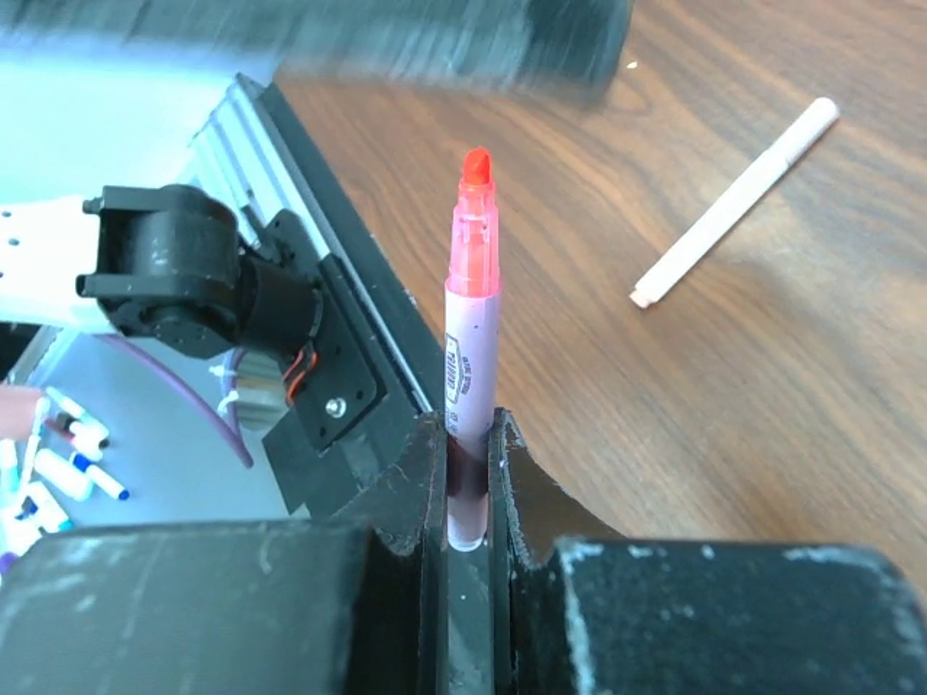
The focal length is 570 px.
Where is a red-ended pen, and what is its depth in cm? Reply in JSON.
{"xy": [474, 281], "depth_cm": 10.5}
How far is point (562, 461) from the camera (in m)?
0.303
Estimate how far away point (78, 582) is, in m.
0.032
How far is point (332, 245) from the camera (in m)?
0.440
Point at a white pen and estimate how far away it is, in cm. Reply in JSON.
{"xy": [819, 116], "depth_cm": 25.7}
